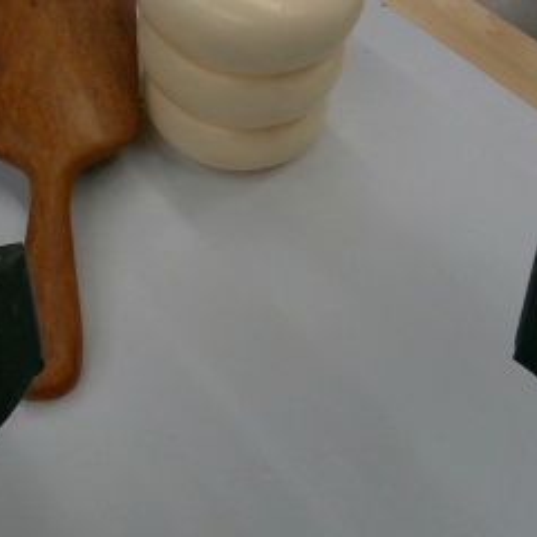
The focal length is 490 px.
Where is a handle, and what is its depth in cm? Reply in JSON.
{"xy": [50, 253], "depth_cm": 20.9}
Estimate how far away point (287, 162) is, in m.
0.279
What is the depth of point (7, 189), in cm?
24.9
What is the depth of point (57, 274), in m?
0.206
